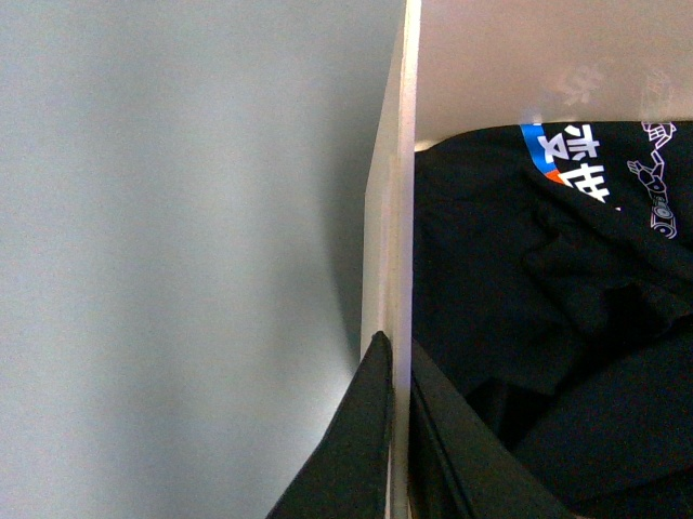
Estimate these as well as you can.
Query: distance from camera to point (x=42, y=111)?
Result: 14.2 inches
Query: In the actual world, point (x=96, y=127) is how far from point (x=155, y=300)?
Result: 6.2 inches
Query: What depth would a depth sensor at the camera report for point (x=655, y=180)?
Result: 11.1 inches
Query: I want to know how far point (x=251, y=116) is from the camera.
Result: 14.4 inches
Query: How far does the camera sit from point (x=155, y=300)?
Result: 13.6 inches
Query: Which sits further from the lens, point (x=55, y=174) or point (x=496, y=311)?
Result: Point (x=55, y=174)
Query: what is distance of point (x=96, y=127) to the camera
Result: 14.2 inches
